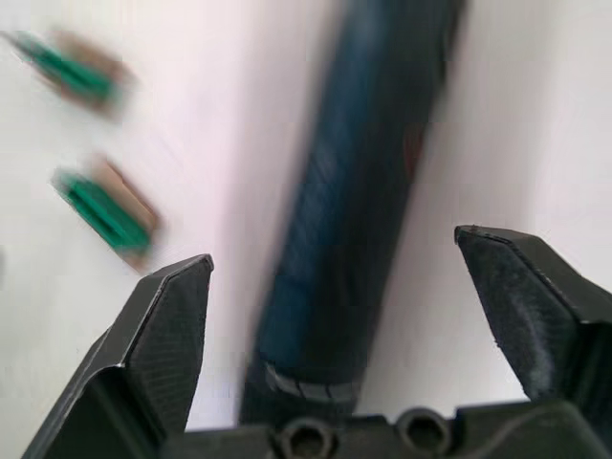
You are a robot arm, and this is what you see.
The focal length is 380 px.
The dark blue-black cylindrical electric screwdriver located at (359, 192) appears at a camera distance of 102 millimetres.
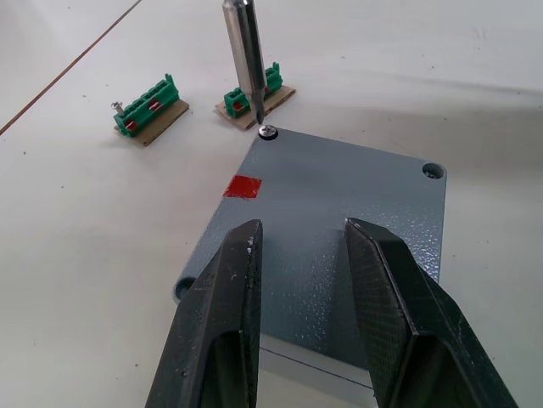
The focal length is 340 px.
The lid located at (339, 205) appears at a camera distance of 109 millimetres.
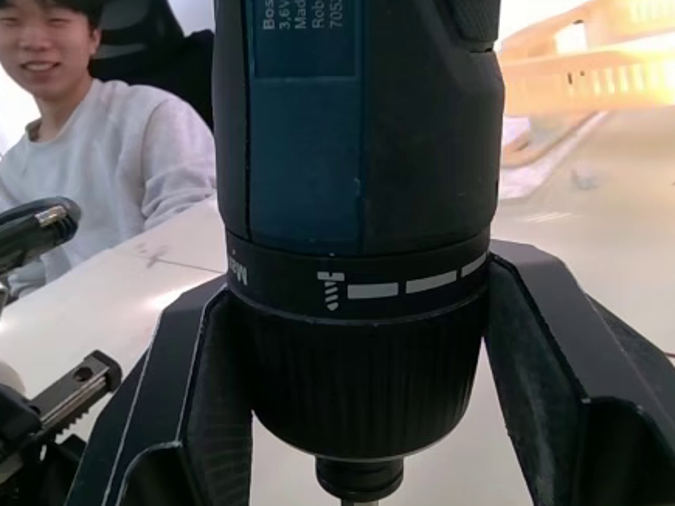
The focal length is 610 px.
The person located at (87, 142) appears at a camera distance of 914 millimetres.
